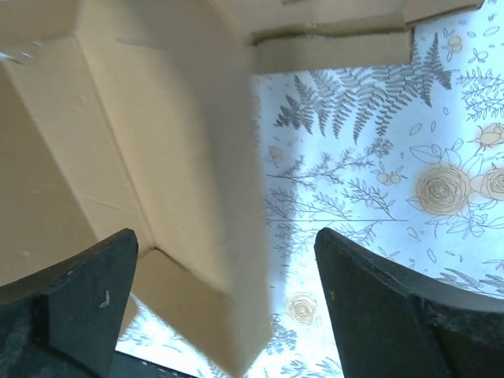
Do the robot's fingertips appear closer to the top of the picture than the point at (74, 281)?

yes

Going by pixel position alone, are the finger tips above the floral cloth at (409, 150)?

no

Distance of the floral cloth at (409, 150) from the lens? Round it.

0.30 m

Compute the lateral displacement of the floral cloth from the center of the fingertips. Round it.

right by 0.16 m

